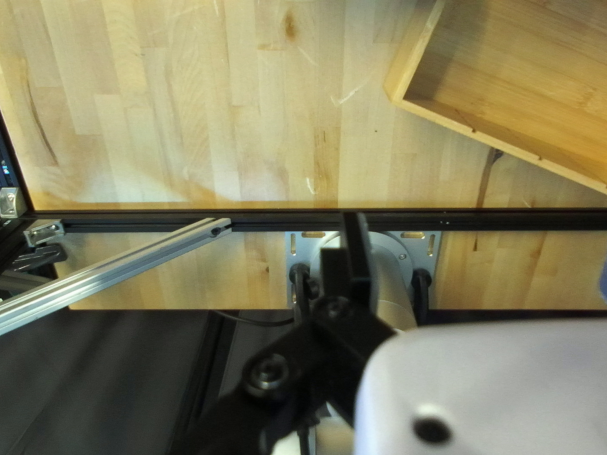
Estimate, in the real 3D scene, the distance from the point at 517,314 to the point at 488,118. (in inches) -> 11.6 inches
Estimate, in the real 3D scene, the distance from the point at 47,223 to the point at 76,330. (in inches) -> 25.7 inches
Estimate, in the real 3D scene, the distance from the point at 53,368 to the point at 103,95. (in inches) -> 29.7 inches
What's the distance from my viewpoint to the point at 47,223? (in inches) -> Looks like 19.8 inches.
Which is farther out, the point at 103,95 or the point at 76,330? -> The point at 76,330 is the farther one.
